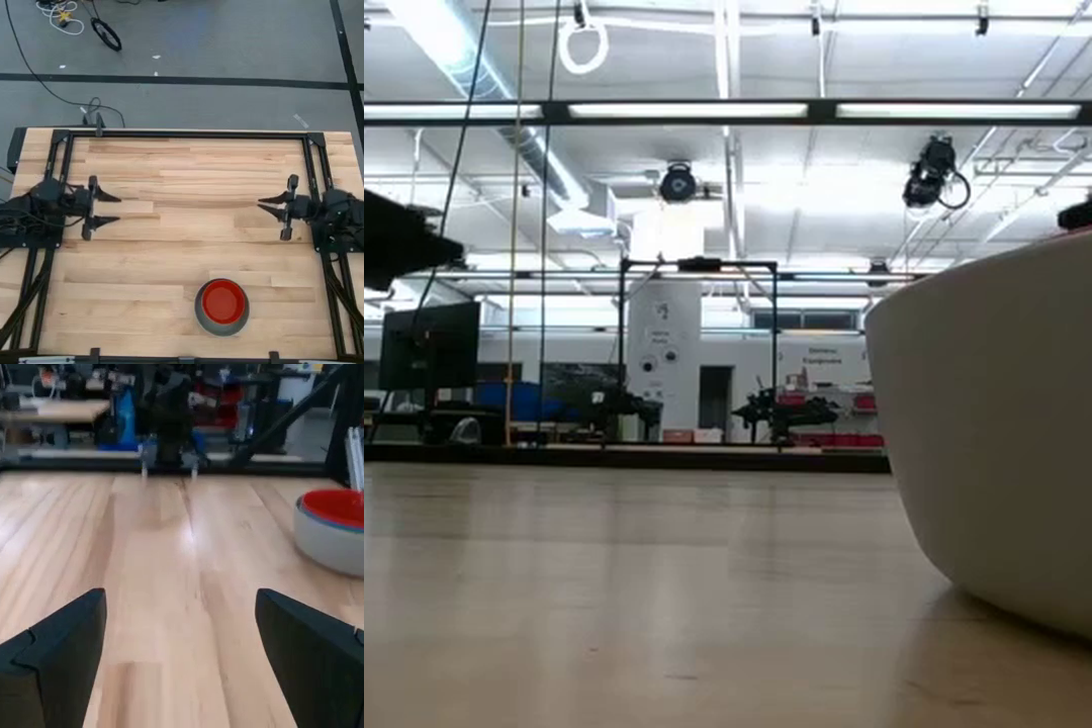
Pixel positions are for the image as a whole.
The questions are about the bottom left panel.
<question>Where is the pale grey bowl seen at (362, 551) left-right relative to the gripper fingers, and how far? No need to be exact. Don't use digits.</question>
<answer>two hundred twenty-two millimetres to the right</answer>
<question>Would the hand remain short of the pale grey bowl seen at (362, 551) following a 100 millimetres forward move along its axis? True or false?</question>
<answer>true</answer>
